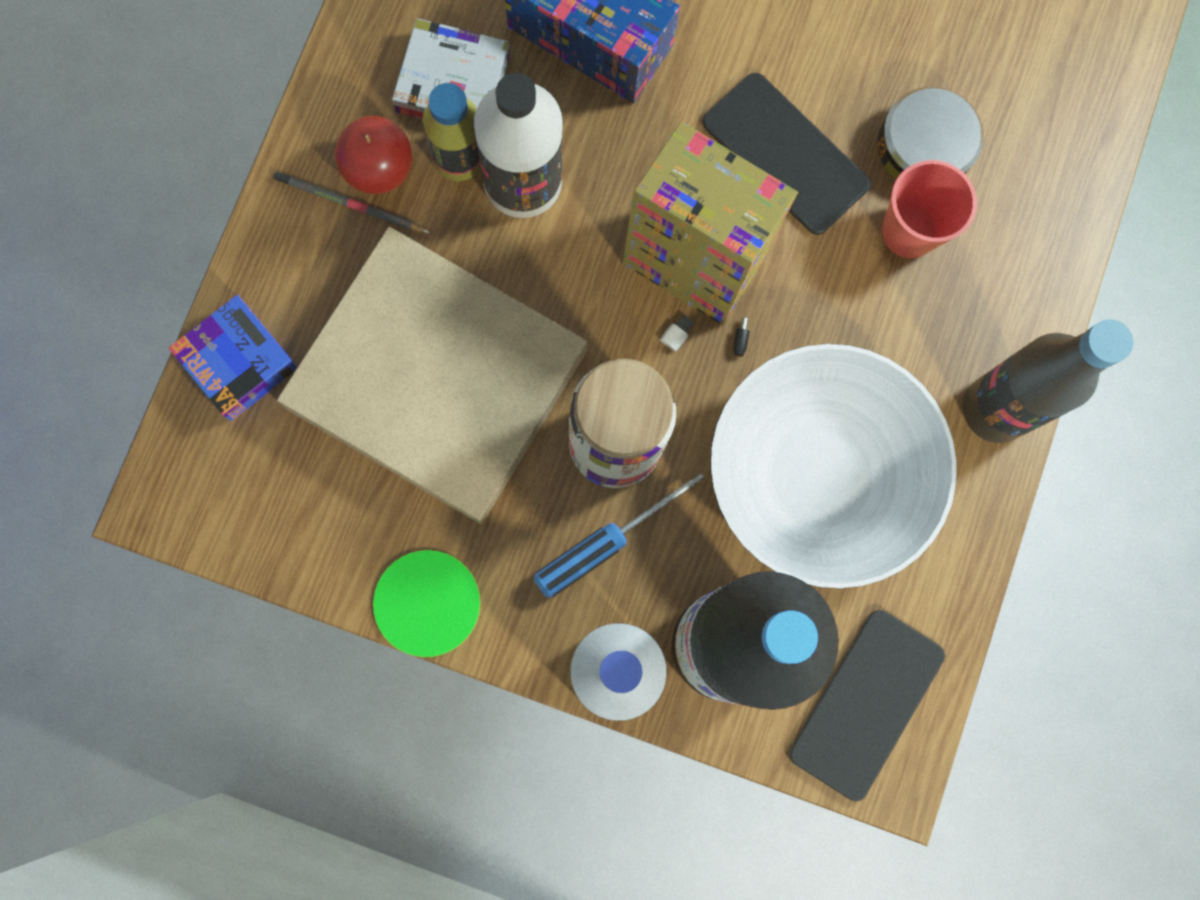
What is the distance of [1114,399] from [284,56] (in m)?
1.434

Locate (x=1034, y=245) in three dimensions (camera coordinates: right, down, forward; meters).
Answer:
(0.375, -0.177, 1.129)

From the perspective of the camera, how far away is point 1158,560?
2.019 m

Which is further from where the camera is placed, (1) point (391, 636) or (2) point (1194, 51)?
(2) point (1194, 51)

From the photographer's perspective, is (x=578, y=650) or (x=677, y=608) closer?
(x=578, y=650)

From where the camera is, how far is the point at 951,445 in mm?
1032

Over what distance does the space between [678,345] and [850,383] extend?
0.478 feet

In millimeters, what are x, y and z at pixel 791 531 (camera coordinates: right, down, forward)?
(157, 67, 1074)

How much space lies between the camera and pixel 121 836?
4.767ft

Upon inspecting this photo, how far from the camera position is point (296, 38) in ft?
6.947

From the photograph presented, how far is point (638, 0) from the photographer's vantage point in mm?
1078

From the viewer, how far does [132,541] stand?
1.064 meters

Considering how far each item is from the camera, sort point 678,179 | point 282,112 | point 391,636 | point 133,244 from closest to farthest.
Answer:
point 678,179 → point 391,636 → point 282,112 → point 133,244

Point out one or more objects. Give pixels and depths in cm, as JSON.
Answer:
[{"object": "bottle", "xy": [1043, 381], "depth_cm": 94.6}, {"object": "plug", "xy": [677, 333], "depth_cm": 109.9}]

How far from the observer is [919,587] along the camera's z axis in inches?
42.41

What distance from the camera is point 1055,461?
2.040m

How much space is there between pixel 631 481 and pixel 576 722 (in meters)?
0.979

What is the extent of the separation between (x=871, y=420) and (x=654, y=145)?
30.3 centimetres
